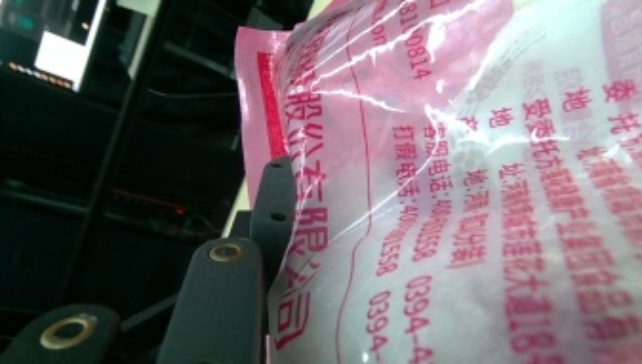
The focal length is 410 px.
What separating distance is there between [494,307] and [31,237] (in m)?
1.695

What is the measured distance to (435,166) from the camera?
0.090m

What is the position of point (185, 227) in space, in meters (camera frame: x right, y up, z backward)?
(-0.630, -0.214, -1.919)

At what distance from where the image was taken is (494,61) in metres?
0.094

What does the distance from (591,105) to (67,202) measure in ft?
6.053

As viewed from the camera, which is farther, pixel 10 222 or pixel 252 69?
pixel 10 222

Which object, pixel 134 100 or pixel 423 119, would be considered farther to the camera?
pixel 134 100

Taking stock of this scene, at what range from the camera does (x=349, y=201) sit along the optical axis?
0.304 feet

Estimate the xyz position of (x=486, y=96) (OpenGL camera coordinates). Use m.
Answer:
(0.037, 0.019, -0.092)

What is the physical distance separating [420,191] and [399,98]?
0.024m

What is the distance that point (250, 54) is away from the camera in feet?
0.497

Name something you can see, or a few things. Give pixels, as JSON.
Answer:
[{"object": "bag", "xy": [505, 199]}]

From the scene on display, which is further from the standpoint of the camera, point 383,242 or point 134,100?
point 134,100

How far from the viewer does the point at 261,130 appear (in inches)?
5.62

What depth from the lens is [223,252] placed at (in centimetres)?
7.6

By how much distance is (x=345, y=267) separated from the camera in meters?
0.083

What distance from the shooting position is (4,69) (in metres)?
1.484

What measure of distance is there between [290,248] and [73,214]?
1.690m
